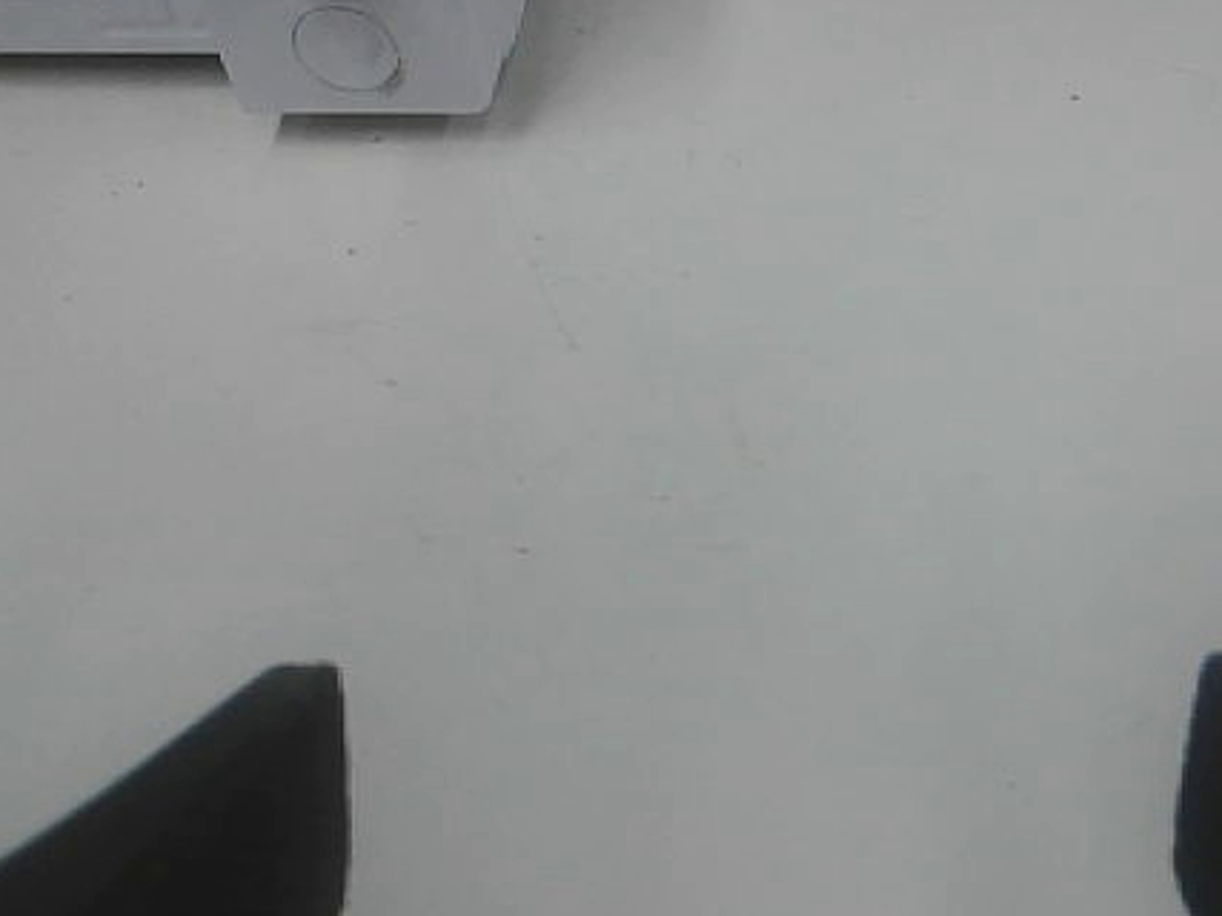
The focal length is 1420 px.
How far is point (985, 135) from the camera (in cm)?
53.2
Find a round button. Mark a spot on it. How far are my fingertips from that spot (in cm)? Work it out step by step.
Where the fingertips would meet: pixel (766, 761), depth ≈ 12.0 cm
Round button: pixel (347, 47), depth ≈ 50.4 cm
Forward = object depth - fingertip depth = 50.4 - 12.0 = 38.4 cm
Right of the fingertips ≈ -14.6 cm
Down from the fingertips ≈ -15.2 cm
Distance = sqrt(forward^2 + right^2 + down^2) = sqrt(38.4^2 + (-14.6)^2 + (-15.2)^2) = 43.8 cm
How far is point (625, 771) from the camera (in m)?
0.37
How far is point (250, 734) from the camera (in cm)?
10.0
